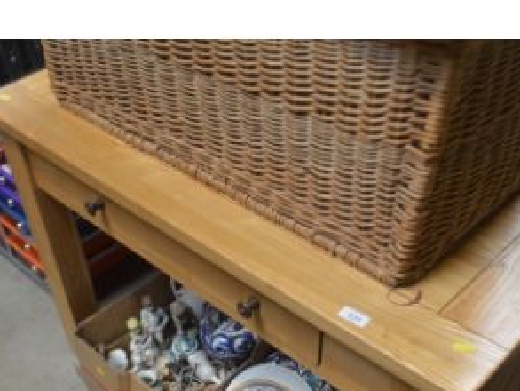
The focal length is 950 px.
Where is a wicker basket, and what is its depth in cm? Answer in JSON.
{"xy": [332, 130], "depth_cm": 140.7}
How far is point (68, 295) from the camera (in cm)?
216.5
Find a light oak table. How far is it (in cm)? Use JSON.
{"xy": [327, 301], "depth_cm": 146.4}
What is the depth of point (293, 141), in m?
1.47
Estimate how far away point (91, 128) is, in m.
1.79
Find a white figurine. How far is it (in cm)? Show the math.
Pixel: (153, 320)
Opposite edges: (144, 295), (164, 347)
Apparent size = √((164 − 144)² + (347 − 295)²) = 56 px
True size ≈ 12.8 cm
Depth = focal length × true size / apparent size = 950 × 12.8 / 56 = 217.1 cm
